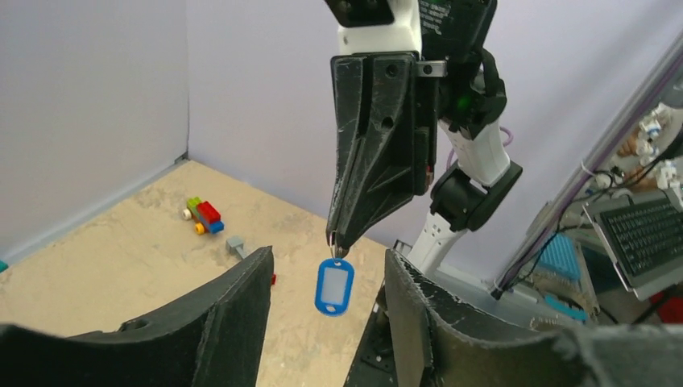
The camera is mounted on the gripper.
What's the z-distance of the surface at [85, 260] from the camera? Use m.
Around 0.741 metres.
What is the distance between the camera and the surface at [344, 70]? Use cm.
It's roughly 22.6 centimetres from the lens.
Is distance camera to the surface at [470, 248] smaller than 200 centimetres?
Yes.
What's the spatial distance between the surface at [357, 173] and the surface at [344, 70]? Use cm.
Somewhere around 7.1 centimetres.
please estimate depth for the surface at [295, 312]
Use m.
Estimated at 0.767 metres.
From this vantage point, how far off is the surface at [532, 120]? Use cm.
Around 72.7 centimetres.
